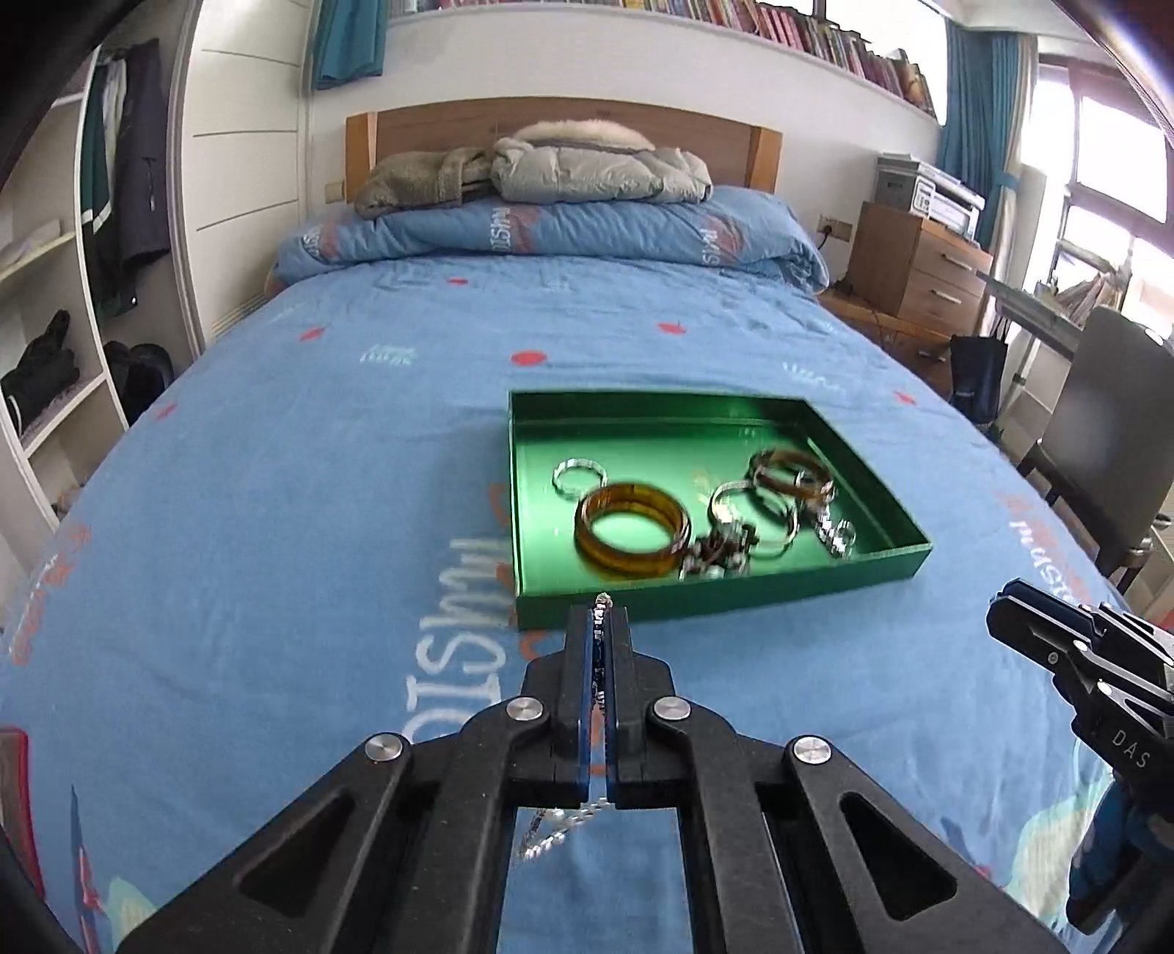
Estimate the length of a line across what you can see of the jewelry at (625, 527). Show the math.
Real size ~ 7.4 cm
Edge pixels: (575, 521), (690, 537)
Size in the image = sqrt((690 - 575)**2 + (537 - 521)**2) = 116 px
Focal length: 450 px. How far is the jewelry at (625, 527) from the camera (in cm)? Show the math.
Distance = focal length * real size / size in the image = 450 * 7.4 / 116 = 28.7 cm
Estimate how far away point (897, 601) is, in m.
0.270
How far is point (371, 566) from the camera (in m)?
0.261
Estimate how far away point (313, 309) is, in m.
0.683
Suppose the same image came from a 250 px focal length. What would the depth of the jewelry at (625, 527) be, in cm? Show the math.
Distance = focal length * real size / size in the image = 250 * 7.4 / 116 = 15.9 cm
